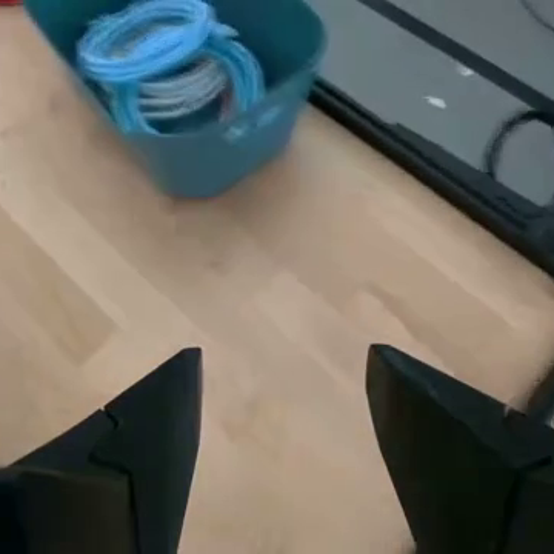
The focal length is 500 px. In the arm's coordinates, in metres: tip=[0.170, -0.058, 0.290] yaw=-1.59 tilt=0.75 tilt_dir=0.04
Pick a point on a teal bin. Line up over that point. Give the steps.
Teal bin: pixel (196, 162)
Going straight down, the gripper lands at: (269, 451)
Offset right in the image ≈ -0.056 m
Offset up in the image ≈ 0.224 m
Image right, in the arm's axes = (cos(yaw), sin(yaw)) = (cos(-1.59), sin(-1.59)) = (-0.019, -1.000)
Image up, in the arm's axes = (-sin(yaw), cos(yaw)) = (1.000, -0.019)
Move = offset right × image right + offset up × image up = -0.056 × (-0.019, -1.000) + 0.224 × (1.000, -0.019) = (0.225, 0.052) m
Target = tip + move = (0.170, -0.058) + (0.225, 0.052) = (0.395, -0.006) m
Distance to move = √(0.225² + 0.052²) = 0.231 m
Already lined up (within 0.02 m)? 0.231 ≥ 0.02, so no
